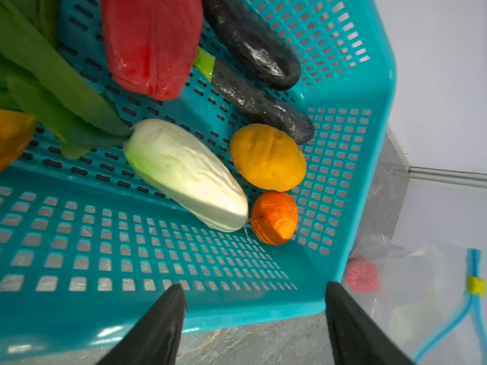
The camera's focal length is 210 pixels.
Express the dark eggplant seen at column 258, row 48's location in a fingertip-centered frame whose axes match the camera (x right, y up, z backward). Units: inches.
(0.3, 6.4, -3.6)
